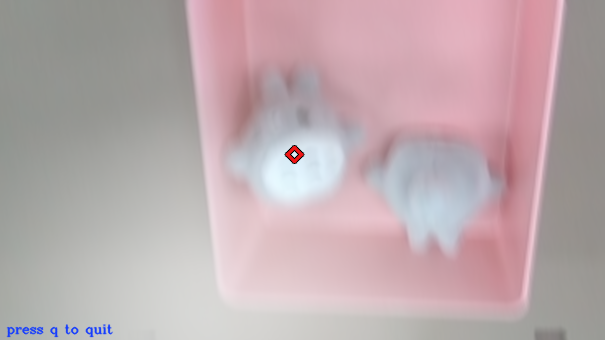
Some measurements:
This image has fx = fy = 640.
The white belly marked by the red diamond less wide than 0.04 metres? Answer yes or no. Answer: No
